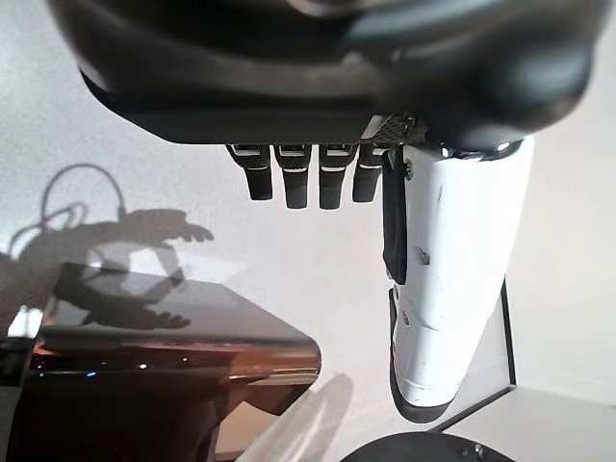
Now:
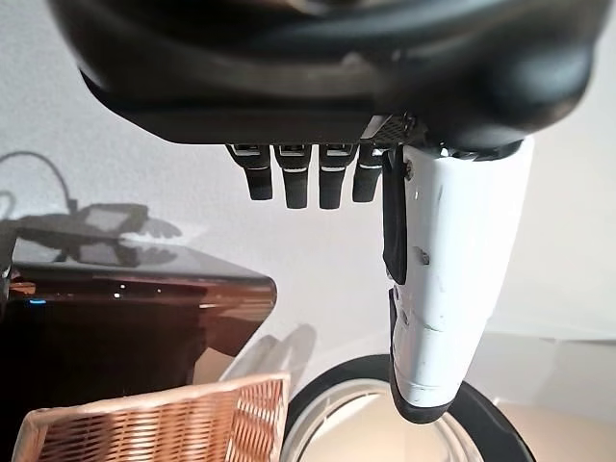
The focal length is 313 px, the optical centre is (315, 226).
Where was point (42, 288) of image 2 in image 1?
[63, 359]
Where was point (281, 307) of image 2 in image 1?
hidden
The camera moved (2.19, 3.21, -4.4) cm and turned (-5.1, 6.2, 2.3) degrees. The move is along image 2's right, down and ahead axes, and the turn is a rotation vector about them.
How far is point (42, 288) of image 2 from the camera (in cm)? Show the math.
Match in image 1: (63, 359)
Lens distortion: small
Corrected for the turn = (63, 359) rotated by (5.1, -6.2, -2.3) degrees = (18, 350)
Disparity in y = 350 − 288 = 62 px
Pixels from centre = 350 − 226 = 124 px
Depth = (focal length × move down − pixels from centre × move ahead) ÷ disparity = (313 × 3.21 − 124 × (-4.4)) ÷ 62 = (1004.73 − (-545.6)) ÷ 62 = 1550.33 ÷ 62 = 25.0 cm
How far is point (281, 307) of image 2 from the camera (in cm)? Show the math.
Match in image 1: hidden, so can't triangulate
Estimated depth ≈ 88.0 cm
